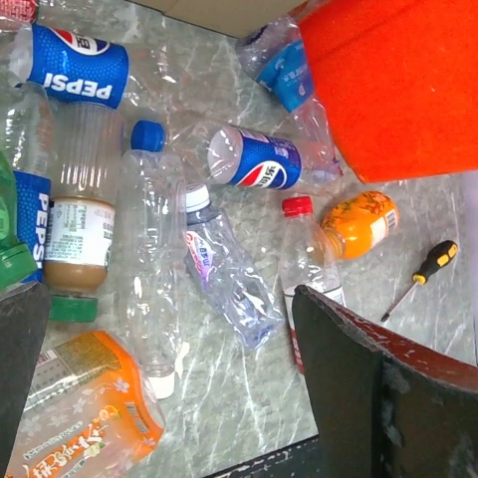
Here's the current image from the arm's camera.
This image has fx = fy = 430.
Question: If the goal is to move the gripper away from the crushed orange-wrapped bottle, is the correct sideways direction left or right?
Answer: right

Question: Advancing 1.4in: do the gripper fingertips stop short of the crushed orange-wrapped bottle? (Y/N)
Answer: N

